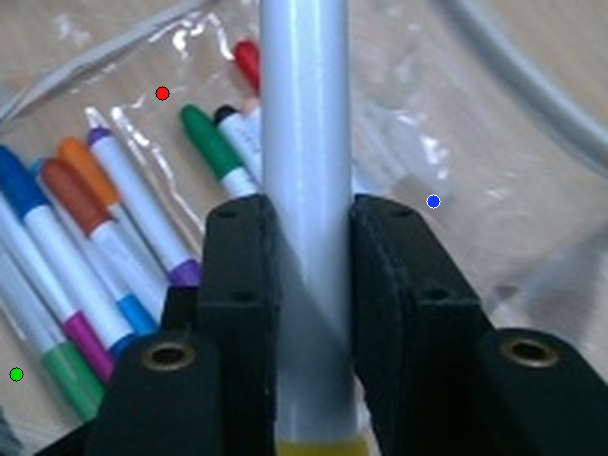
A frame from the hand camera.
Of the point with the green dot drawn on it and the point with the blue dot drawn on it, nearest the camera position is the point with the green dot drawn on it.
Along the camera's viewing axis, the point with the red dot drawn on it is 14.1 in out.
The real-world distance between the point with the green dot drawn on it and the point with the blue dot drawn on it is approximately 9.2 in.
